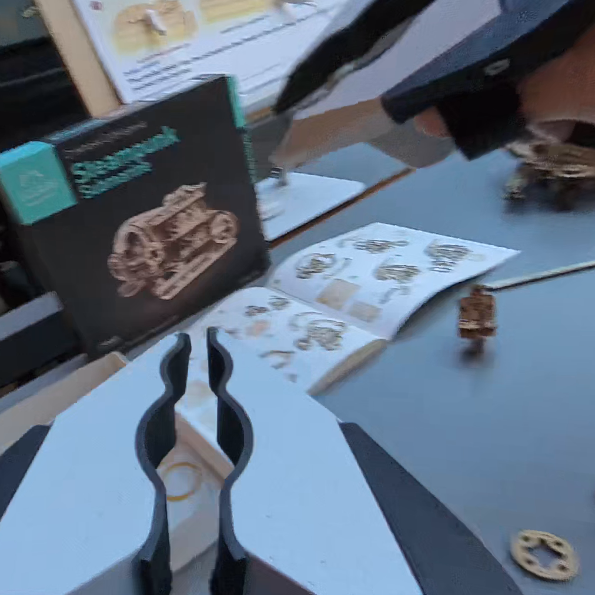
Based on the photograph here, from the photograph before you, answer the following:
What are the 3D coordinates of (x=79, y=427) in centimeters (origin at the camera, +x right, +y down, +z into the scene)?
(-4.3, 2.6, 8.5)

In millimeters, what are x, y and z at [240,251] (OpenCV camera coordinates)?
(-55, -40, 446)

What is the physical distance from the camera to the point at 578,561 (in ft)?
0.672

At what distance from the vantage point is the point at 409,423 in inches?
11.13

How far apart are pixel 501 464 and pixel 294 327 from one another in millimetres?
167

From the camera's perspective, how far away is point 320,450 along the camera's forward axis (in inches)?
3.48

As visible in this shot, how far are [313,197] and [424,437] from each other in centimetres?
39.6

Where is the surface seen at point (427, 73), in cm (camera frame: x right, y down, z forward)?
(4.1, -7.3, 18.7)

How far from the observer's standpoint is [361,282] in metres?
0.400

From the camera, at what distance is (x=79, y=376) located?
0.324m

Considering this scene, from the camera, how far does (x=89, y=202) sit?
0.336m

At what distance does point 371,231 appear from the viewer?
0.501m

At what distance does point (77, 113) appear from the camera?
3.700 ft

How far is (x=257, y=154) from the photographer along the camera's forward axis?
3.162m
